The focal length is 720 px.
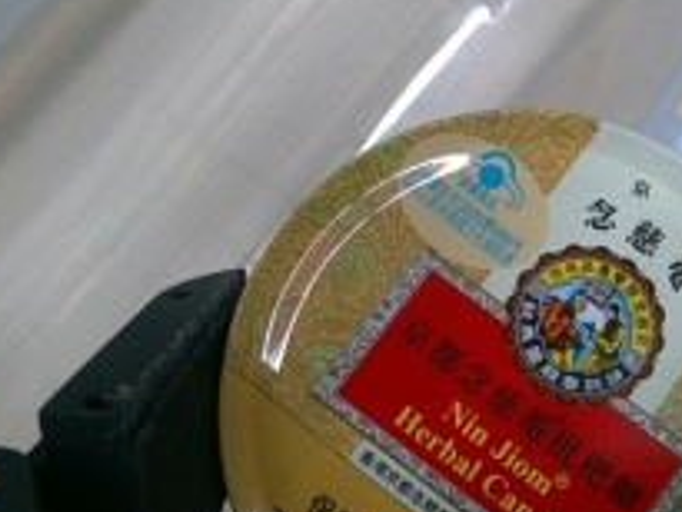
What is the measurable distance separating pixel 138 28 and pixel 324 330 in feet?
0.722

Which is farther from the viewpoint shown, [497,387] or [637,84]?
[637,84]

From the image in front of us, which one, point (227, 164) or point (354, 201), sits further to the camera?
point (227, 164)

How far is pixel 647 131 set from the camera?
23.3cm

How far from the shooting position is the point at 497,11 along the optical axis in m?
0.251

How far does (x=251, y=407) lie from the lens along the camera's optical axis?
0.083 m

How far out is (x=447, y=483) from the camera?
77 millimetres

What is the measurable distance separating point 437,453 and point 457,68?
194 mm

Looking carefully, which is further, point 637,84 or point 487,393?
point 637,84

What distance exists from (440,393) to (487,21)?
0.202 meters

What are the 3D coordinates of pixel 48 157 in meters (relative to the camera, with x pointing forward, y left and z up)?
(0.264, 0.098, 0.033)

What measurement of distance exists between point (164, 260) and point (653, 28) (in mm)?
185

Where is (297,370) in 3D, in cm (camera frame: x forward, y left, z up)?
(8.2, 0.4, -1.3)

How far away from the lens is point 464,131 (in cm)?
8.2

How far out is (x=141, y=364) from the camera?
0.253 feet

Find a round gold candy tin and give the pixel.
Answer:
[523,400]

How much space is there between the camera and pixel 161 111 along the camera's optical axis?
261 millimetres

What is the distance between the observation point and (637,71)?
0.781 ft
